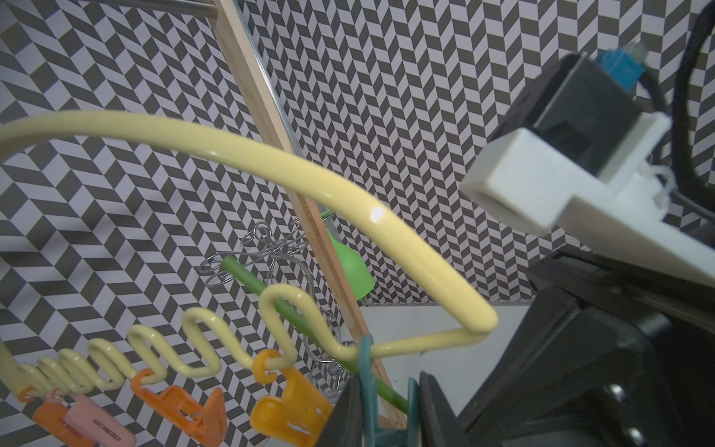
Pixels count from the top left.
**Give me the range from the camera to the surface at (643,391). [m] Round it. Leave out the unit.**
0.09

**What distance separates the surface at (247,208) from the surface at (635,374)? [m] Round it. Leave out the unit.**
0.59

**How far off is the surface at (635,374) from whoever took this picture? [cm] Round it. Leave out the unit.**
9

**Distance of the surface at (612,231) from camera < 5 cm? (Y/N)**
N

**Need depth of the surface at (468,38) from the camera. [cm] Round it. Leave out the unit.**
43

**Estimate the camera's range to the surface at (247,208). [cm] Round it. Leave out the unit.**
53

